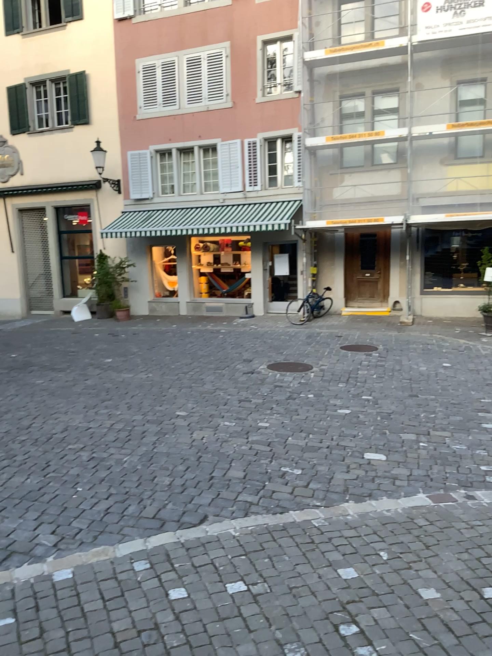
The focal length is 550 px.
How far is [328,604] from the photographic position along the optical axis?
293 cm

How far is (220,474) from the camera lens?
4719 mm

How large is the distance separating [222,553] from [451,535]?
5.02 ft

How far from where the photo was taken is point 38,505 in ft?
13.6

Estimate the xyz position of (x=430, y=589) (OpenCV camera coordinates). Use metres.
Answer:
(1.04, 1.50, 3.06)

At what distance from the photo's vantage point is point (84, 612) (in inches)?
115

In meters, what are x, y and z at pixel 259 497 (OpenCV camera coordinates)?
(0.11, 1.39, 4.30)

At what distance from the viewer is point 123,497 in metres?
4.29

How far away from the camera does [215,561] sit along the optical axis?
3.40 metres

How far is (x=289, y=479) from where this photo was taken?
182 inches

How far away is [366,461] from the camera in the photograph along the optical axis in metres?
4.97

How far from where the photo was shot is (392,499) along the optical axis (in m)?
4.23

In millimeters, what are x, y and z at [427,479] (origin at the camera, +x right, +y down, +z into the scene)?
(1531, 1325, 4578)

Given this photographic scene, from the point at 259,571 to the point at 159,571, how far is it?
602 mm
